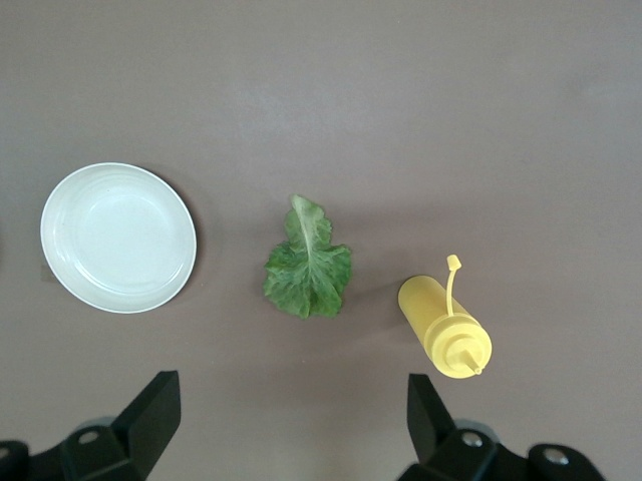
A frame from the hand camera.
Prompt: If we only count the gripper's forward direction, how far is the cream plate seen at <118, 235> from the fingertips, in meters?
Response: 0.360

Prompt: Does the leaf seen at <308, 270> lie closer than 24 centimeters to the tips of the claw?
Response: No

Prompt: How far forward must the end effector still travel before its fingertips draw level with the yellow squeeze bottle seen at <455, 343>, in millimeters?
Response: 208

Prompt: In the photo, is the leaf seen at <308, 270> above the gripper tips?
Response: Yes

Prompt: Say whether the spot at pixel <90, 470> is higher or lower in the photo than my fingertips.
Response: Lower

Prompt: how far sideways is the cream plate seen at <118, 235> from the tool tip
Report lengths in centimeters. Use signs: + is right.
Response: -25.9

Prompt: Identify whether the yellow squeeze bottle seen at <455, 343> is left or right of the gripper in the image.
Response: right

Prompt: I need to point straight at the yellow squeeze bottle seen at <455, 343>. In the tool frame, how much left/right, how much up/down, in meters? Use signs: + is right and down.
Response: 0.142, 0.064

